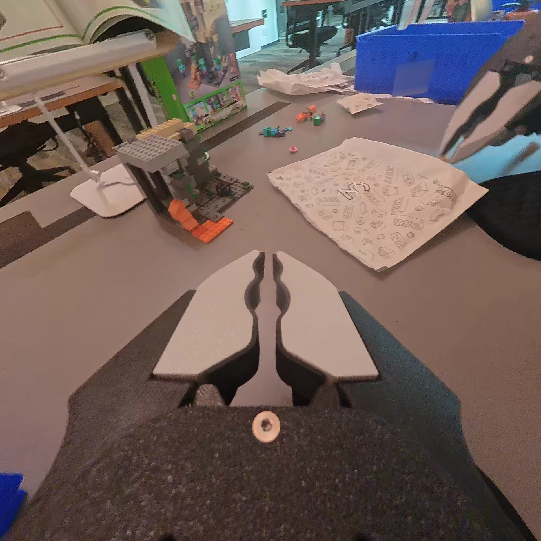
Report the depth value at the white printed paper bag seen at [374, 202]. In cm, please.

28.9 centimeters

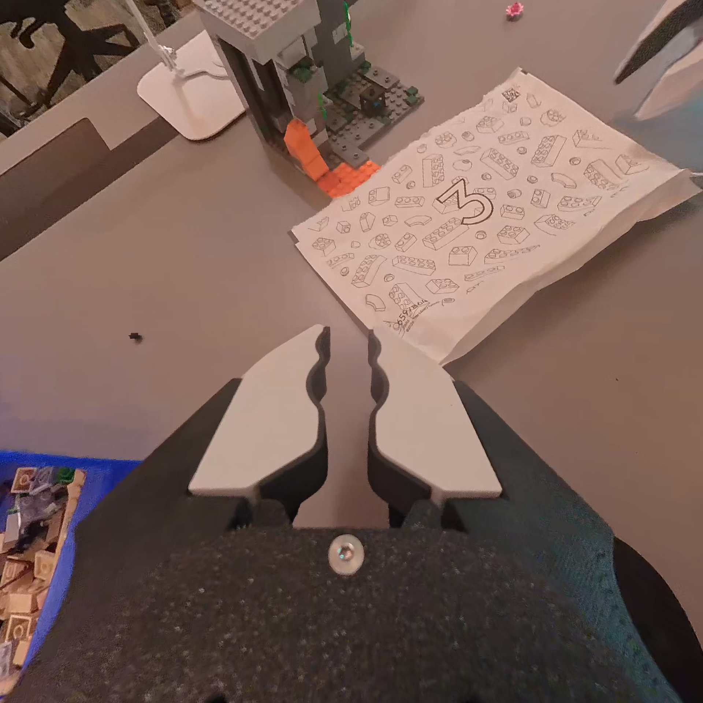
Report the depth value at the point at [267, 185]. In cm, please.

27.1 centimeters

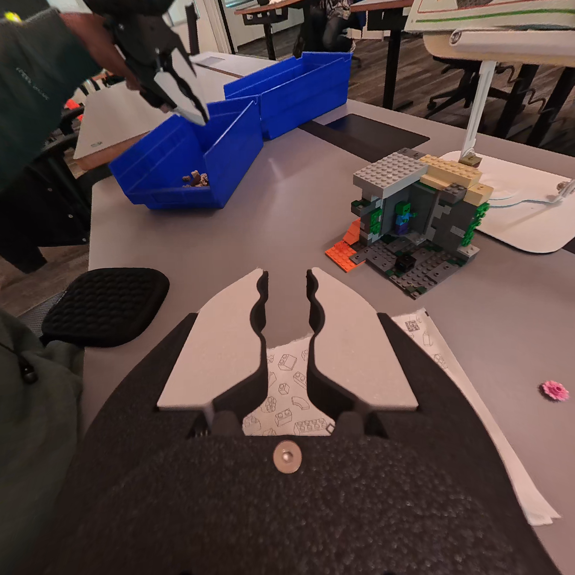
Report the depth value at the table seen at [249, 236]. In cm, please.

40.4 centimeters

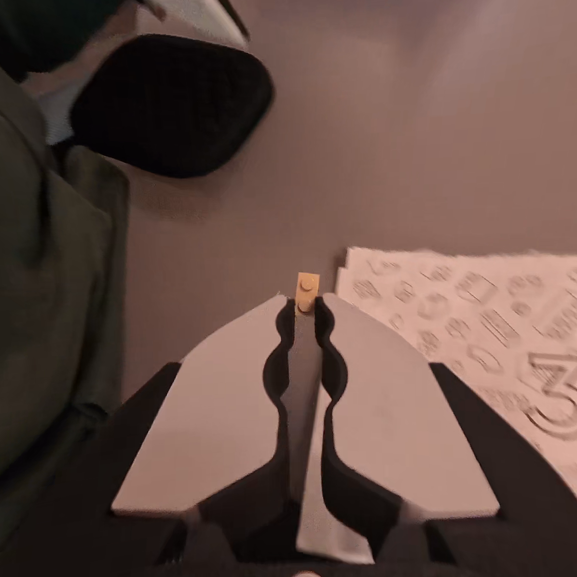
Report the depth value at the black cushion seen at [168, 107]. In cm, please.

33.3 centimeters

